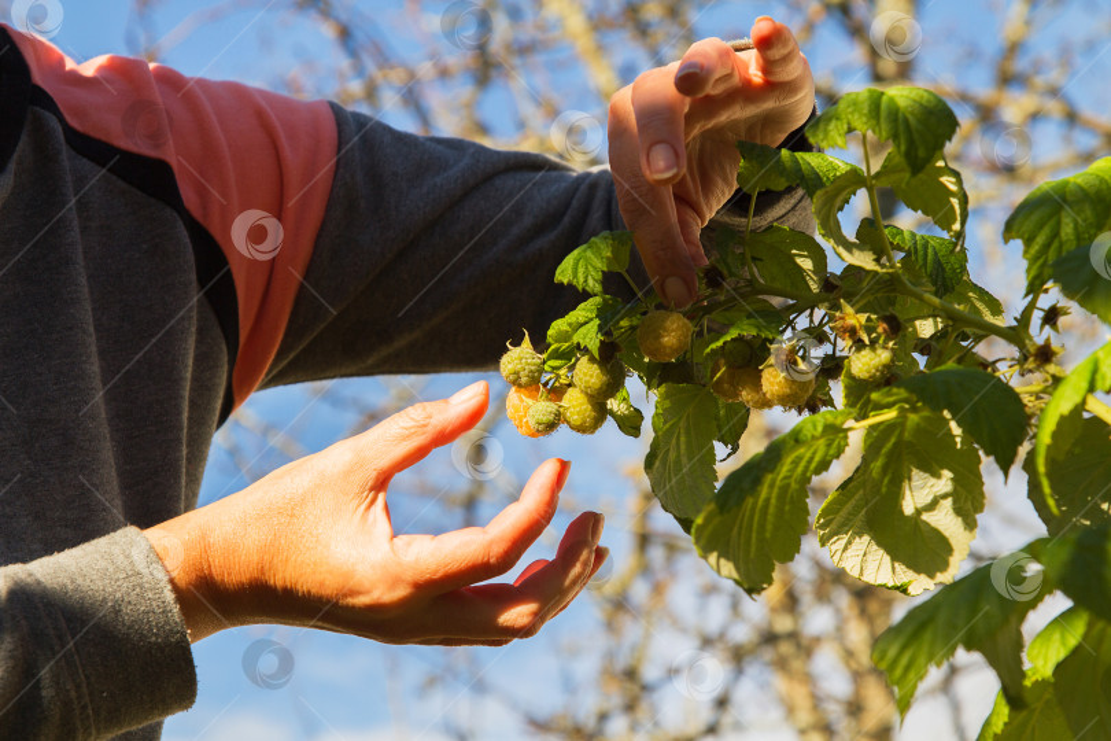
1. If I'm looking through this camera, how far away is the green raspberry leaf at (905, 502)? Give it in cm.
52.3
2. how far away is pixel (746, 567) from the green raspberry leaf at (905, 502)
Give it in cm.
6.4
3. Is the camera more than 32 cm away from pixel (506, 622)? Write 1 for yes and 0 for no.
1
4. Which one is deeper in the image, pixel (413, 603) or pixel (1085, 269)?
pixel (413, 603)
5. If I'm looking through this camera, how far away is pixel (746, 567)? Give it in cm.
50.4
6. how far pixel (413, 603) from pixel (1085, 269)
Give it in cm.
30.0
